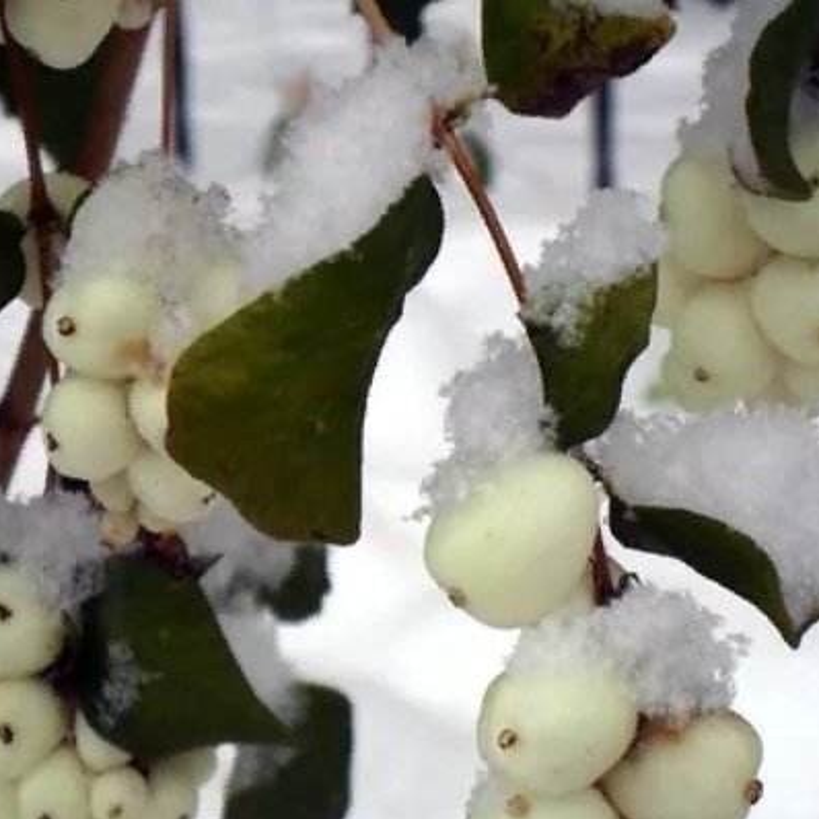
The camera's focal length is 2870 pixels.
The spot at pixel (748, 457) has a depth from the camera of 205mm.
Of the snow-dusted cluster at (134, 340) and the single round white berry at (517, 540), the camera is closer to the single round white berry.
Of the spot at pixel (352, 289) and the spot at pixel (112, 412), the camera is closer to the spot at pixel (352, 289).
